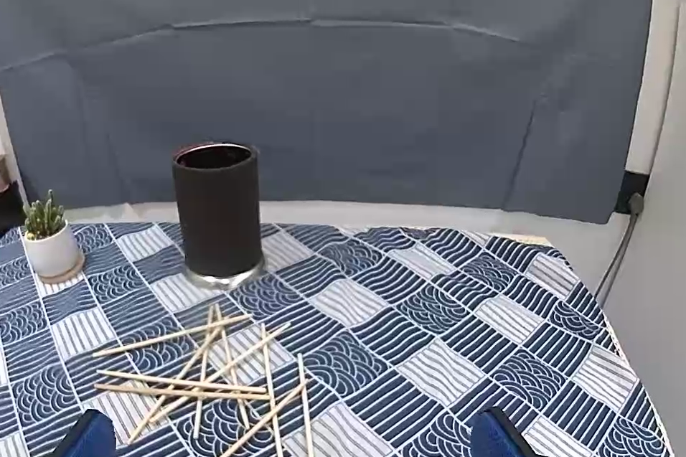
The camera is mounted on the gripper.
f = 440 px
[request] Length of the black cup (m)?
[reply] 0.188
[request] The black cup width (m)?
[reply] 0.101
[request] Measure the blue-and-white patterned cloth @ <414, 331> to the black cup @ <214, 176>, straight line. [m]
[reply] 0.292
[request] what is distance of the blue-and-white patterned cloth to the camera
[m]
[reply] 0.497
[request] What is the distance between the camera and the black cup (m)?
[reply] 0.490
